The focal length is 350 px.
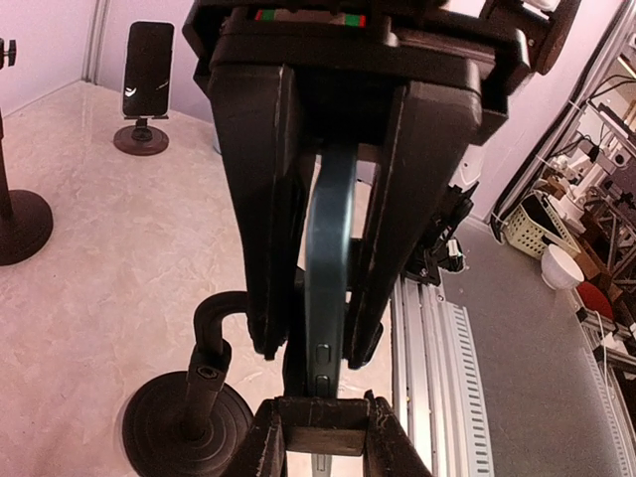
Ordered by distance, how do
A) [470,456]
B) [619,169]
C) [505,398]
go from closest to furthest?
[470,456] → [505,398] → [619,169]

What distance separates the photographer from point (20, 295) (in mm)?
252

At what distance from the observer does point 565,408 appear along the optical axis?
0.410 metres

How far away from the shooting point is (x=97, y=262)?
0.322 m

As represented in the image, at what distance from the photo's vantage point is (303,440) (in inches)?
2.78

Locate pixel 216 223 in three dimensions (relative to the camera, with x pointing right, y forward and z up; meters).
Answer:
(-0.133, 0.441, 0.021)

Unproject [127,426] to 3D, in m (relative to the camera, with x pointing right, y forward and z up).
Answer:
(-0.148, 0.217, -0.145)

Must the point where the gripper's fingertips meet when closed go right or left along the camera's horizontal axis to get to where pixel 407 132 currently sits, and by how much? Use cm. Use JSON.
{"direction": "right", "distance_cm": 1.9}

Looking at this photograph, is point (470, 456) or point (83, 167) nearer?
point (470, 456)

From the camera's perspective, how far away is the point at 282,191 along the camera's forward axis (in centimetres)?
8.4

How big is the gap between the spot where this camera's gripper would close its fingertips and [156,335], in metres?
0.256

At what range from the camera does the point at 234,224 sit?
1.486ft

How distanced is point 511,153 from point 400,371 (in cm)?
56.2

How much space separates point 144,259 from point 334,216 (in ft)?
1.121

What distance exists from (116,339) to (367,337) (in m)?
0.277

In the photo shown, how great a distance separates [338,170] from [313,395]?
2.24 inches

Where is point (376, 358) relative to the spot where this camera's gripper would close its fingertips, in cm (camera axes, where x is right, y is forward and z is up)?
(6.3, 28.1, -8.3)

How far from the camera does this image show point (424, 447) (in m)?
0.305

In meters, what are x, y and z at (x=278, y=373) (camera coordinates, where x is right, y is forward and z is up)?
(-0.039, 0.319, -0.128)

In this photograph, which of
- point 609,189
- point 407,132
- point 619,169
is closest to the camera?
point 407,132

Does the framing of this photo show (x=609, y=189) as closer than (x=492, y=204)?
No

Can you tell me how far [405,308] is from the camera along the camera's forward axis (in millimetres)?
456

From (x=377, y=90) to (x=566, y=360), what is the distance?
665 mm

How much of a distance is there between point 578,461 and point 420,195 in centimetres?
55.0

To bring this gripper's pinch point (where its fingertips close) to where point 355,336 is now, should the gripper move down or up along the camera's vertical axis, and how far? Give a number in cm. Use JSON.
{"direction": "up", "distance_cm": 2.5}

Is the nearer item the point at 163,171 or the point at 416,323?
the point at 416,323

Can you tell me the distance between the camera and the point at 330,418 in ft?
0.257
